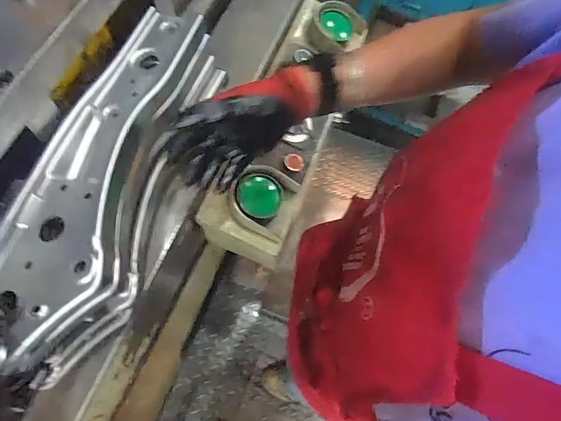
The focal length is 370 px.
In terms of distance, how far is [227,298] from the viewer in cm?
131.6

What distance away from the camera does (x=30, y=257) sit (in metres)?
0.34

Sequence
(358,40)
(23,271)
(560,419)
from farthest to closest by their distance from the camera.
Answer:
(358,40), (23,271), (560,419)

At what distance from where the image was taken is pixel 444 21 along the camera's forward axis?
1.254ft

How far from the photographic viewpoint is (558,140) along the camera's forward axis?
0.677ft

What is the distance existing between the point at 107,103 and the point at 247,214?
0.23m

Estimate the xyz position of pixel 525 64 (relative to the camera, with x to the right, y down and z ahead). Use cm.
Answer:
(16.8, -10.1, 26.6)

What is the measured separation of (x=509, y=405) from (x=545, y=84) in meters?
0.18

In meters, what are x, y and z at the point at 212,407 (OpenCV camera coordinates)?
(-0.213, 0.607, 1.156)

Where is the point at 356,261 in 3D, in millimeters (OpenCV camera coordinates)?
(57, 39, 290)

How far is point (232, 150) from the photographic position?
0.43 m

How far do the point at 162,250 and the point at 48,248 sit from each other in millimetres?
168

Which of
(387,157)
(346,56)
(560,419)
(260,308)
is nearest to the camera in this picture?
(560,419)

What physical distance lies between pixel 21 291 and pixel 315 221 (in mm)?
1048

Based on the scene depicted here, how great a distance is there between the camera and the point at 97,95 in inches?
16.24

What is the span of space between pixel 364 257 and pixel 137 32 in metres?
0.39

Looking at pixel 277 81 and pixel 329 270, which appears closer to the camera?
pixel 277 81

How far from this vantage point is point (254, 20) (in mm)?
703

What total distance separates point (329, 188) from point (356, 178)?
11.5cm

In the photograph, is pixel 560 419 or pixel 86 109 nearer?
pixel 560 419

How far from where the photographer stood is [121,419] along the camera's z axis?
3.477ft

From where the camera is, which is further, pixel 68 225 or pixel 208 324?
pixel 208 324

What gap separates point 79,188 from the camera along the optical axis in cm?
36.7
